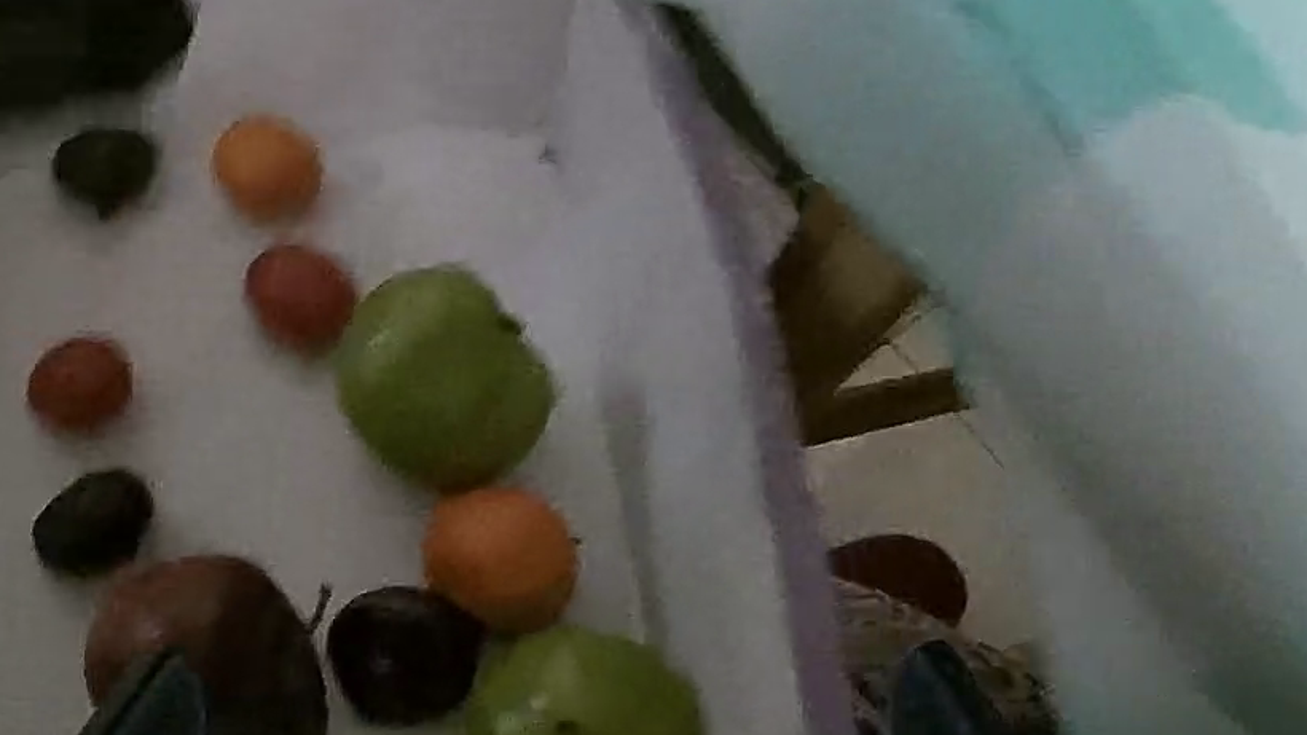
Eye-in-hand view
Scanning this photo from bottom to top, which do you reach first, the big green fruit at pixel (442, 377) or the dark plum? The dark plum
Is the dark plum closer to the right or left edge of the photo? Left
